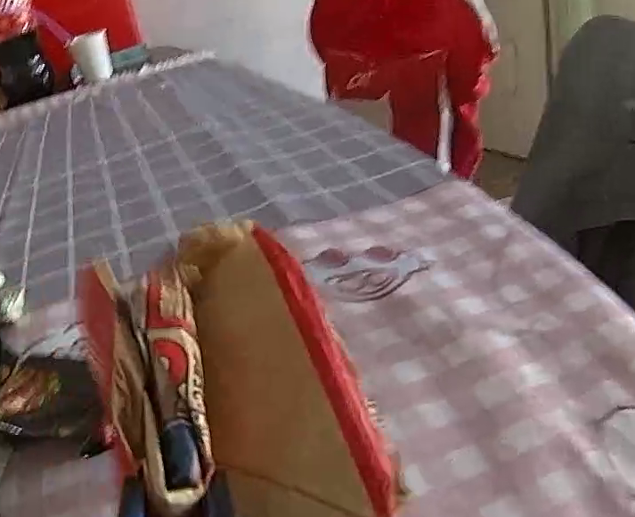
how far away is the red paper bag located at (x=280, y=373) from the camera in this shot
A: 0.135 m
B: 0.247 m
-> A: 0.135 m
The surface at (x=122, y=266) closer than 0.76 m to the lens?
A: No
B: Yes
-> B: Yes
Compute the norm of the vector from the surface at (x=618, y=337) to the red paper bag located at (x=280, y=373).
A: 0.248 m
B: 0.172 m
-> B: 0.172 m
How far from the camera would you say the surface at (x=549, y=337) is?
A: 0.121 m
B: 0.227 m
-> B: 0.227 m
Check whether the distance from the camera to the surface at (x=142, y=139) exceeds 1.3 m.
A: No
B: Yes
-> A: No
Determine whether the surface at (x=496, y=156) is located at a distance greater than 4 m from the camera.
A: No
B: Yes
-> A: No
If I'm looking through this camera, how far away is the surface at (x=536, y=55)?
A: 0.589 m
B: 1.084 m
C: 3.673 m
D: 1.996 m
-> D: 1.996 m
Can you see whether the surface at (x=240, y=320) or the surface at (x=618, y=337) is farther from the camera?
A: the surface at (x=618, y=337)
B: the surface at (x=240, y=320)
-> A: the surface at (x=618, y=337)
